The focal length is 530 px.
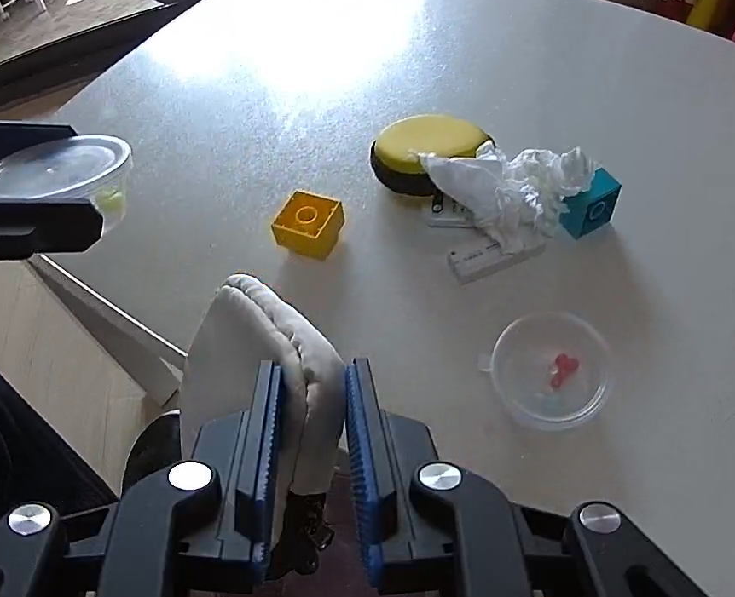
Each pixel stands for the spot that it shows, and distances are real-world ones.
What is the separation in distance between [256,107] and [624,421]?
35.7 centimetres

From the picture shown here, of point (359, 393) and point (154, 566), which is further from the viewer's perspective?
point (359, 393)

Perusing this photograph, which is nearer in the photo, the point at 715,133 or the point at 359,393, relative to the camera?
the point at 359,393

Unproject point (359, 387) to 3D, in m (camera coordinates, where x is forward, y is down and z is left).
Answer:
(0.107, 0.018, 0.001)

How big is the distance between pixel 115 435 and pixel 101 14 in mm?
1740

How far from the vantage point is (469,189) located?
27.2cm

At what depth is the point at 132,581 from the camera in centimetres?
5.5

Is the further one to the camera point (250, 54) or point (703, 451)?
point (250, 54)

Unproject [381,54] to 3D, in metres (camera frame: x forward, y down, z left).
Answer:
(0.437, -0.219, -0.016)

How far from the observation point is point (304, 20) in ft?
1.617

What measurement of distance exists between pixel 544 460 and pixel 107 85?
1.709 ft

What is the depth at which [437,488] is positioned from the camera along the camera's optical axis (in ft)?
0.257

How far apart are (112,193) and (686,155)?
38.0 cm

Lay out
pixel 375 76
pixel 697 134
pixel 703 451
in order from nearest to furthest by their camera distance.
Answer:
pixel 703 451 → pixel 697 134 → pixel 375 76

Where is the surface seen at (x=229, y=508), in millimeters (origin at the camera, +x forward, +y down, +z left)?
(75, 33, 20)

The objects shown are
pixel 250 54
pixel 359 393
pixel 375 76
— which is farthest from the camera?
pixel 250 54

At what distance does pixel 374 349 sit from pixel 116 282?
17.6 centimetres

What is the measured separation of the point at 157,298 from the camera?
307 mm

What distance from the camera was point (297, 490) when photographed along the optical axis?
11.7cm

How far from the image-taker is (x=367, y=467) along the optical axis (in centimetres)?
8.5

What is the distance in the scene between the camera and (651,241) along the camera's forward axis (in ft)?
0.972

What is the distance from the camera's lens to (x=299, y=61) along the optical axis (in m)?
0.443

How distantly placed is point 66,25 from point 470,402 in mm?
2206
